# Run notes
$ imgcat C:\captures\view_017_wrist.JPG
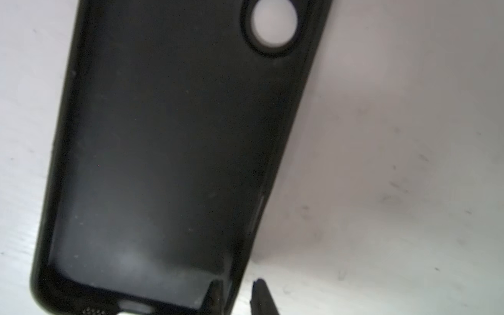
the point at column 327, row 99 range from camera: 100 mm.
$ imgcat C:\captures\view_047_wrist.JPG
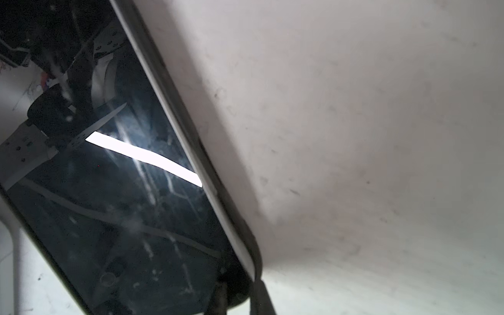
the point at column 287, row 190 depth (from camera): 81 mm.
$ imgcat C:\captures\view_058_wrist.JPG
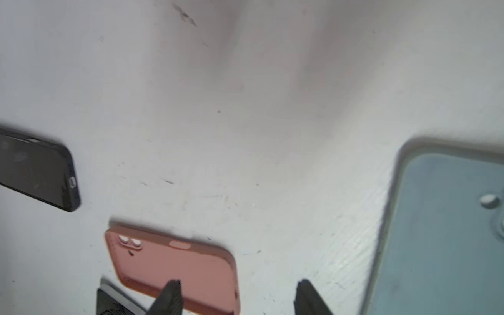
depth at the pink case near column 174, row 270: 258 mm.
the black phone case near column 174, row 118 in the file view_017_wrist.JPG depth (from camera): 92 mm.
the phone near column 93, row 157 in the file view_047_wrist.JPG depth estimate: 73 mm.
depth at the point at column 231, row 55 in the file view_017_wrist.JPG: 90 mm.
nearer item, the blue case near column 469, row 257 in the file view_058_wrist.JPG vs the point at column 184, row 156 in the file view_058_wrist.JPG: The blue case near column 469, row 257 in the file view_058_wrist.JPG.
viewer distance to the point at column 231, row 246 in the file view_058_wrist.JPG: 222 mm.
